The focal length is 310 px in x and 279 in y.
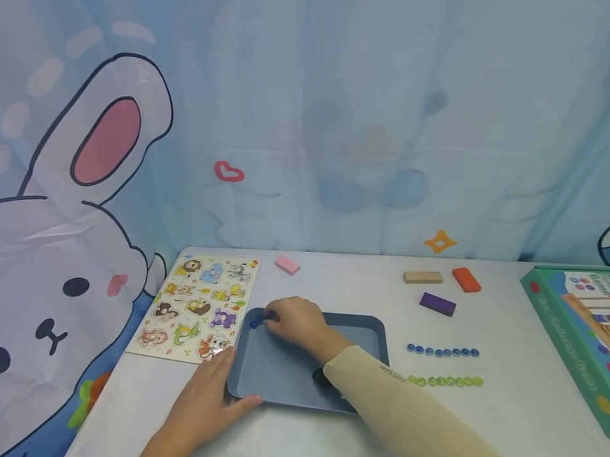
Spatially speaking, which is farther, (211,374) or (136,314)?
(136,314)

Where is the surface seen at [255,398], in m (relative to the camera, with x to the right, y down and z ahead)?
(-0.080, 0.303, 0.493)

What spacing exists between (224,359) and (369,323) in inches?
10.96

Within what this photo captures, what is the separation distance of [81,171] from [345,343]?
510 mm

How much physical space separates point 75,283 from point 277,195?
0.429m

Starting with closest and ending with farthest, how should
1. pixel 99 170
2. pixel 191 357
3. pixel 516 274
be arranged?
1. pixel 99 170
2. pixel 191 357
3. pixel 516 274

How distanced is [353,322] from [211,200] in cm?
43.2

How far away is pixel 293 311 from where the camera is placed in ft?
1.775

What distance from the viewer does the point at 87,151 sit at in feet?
1.459

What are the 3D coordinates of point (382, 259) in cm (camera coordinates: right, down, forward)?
(18.7, 8.6, 79.2)

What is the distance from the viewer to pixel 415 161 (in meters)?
0.594

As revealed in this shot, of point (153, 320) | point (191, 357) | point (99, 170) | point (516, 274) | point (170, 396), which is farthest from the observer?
point (516, 274)

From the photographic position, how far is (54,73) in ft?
1.221

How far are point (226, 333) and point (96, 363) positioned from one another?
0.251 metres

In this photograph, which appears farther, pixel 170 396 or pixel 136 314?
pixel 136 314

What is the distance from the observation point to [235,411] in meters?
0.467

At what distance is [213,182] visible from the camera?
678 mm

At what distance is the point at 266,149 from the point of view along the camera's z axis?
23.90 inches

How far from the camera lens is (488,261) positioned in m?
0.761

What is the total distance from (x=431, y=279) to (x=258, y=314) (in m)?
0.380

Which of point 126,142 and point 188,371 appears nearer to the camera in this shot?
point 126,142

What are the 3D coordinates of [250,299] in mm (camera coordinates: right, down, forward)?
(-124, 178, 693)

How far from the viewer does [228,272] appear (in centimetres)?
75.2
